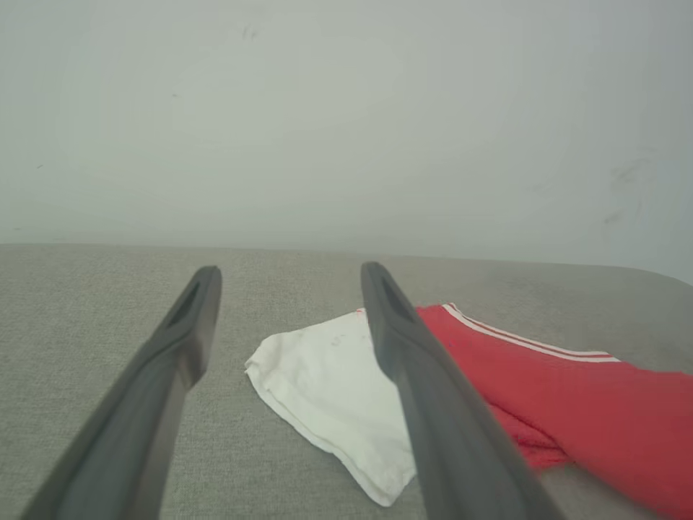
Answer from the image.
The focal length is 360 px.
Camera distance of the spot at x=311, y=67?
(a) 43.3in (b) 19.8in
(b)
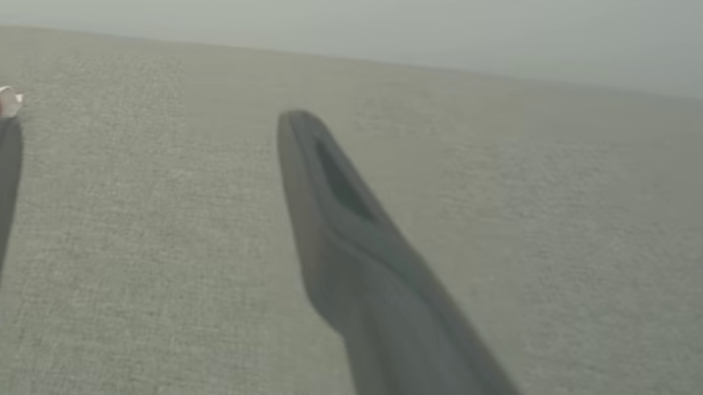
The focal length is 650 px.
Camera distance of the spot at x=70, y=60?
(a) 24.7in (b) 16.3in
(b)
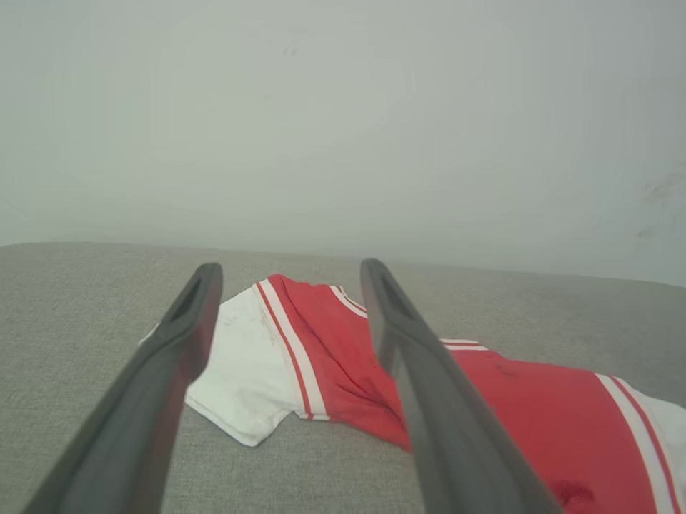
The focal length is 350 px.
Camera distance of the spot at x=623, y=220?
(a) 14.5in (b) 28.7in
(b)
